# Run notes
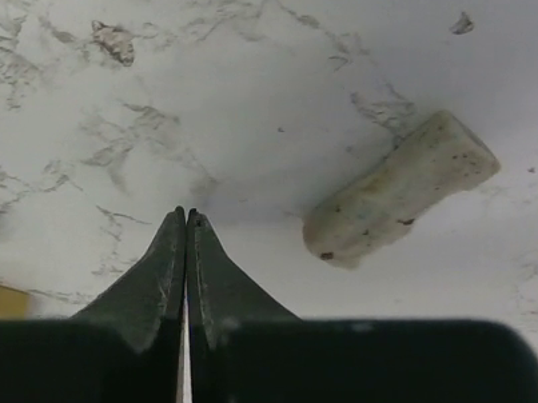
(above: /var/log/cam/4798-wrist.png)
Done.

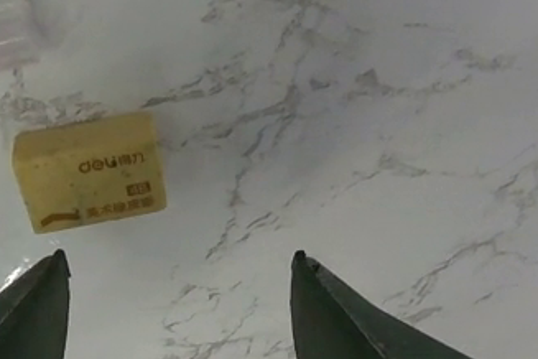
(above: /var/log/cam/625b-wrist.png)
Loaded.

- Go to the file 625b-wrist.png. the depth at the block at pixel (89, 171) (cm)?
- 14.4 cm
